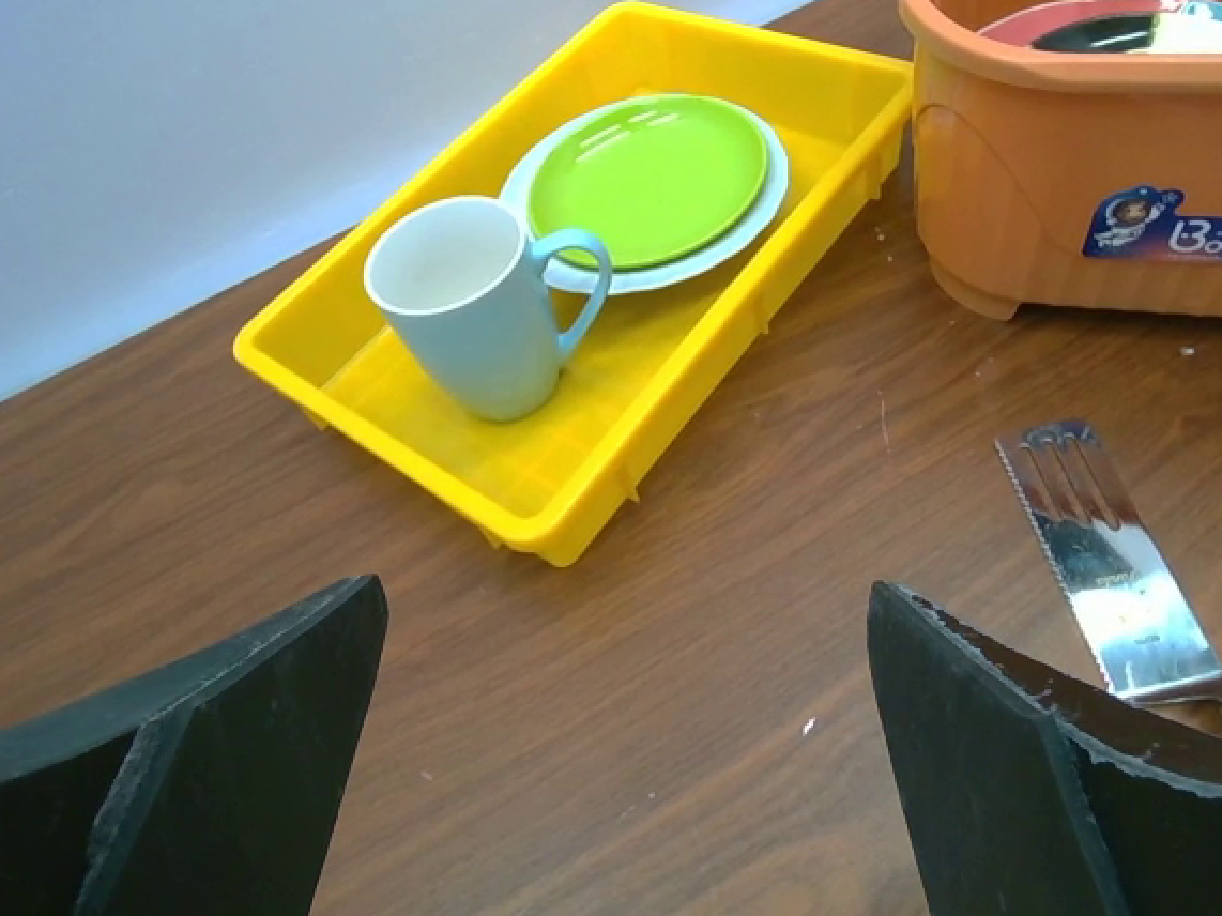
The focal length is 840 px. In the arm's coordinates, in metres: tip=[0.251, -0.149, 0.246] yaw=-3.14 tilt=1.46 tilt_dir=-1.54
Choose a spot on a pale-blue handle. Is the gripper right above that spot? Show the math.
Pale-blue handle: at (561, 240)
Going straight down, the gripper lands at: (757, 847)
Gap right in the picture ≈ -0.070 m
Gap up in the picture ≈ 0.259 m
Picture right, in the arm's axes = (cos(yaw), sin(yaw)) = (cos(-3.14), sin(-3.14)) = (-1.000, -0.002)
Picture up, in the arm's axes = (-sin(yaw), cos(yaw)) = (0.002, -1.000)
Move = gap right * picture right + gap up * picture up = -0.070 * (-1.000, -0.002) + 0.259 * (0.002, -1.000) = (0.071, -0.259) m
Goal = tip + move = (0.251, -0.149) + (0.071, -0.259) = (0.322, -0.408) m
Distance to move = sqrt(0.071^2 + (-0.259)^2) = 0.269 m
Lined up (within 0.02 m)? 0.269 >= 0.02, so no
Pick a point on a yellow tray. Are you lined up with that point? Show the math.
Yellow tray: at (523, 476)
Going straight down, the gripper lands at: (757, 847)
Gap right in the picture ≈ -0.115 m
Gap up in the picture ≈ 0.189 m
Picture right, in the arm's axes = (cos(yaw), sin(yaw)) = (cos(-3.14), sin(-3.14)) = (-1.000, -0.002)
Picture up, in the arm's axes = (-sin(yaw), cos(yaw)) = (0.002, -1.000)
Move = gap right * picture right + gap up * picture up = -0.115 * (-1.000, -0.002) + 0.189 * (0.002, -1.000) = (0.115, -0.189) m
Goal = tip + move = (0.251, -0.149) + (0.115, -0.189) = (0.366, -0.338) m
Distance to move = sqrt(0.115^2 + (-0.189)^2) = 0.221 m
Lined up (within 0.02 m)? 0.221 >= 0.02, so no
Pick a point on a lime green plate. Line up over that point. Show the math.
Lime green plate: at (658, 176)
Going straight down, the gripper lands at: (757, 847)
Gap right in the picture ≈ -0.032 m
Gap up in the picture ≈ 0.372 m
Picture right, in the arm's axes = (cos(yaw), sin(yaw)) = (cos(-3.14), sin(-3.14)) = (-1.000, -0.002)
Picture up, in the arm's axes = (-sin(yaw), cos(yaw)) = (0.002, -1.000)
Move = gap right * picture right + gap up * picture up = -0.032 * (-1.000, -0.002) + 0.372 * (0.002, -1.000) = (0.033, -0.372) m
Goal = tip + move = (0.251, -0.149) + (0.033, -0.372) = (0.284, -0.521) m
Distance to move = sqrt(0.033^2 + (-0.372)^2) = 0.373 m
Lined up already (within 0.02 m)? 0.373 >= 0.02, so no
